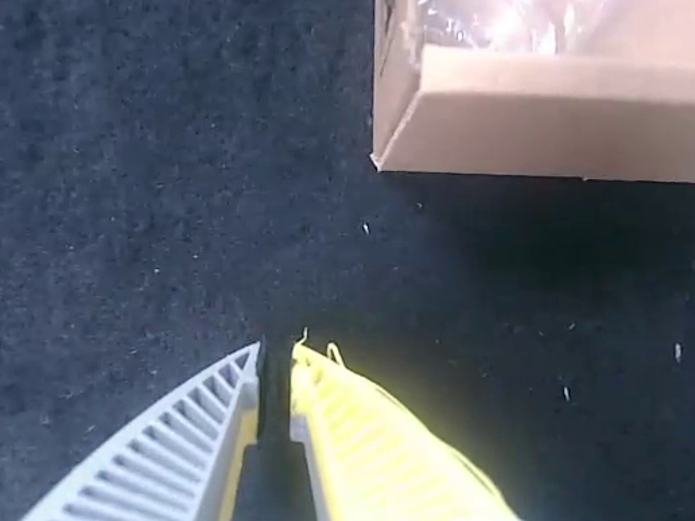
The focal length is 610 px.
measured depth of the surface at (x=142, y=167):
15.2 cm
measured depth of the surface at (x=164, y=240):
15.0 cm
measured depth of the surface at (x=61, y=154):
15.1 cm
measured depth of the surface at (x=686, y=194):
16.1 cm
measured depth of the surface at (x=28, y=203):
14.9 cm
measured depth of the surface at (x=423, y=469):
9.5 cm
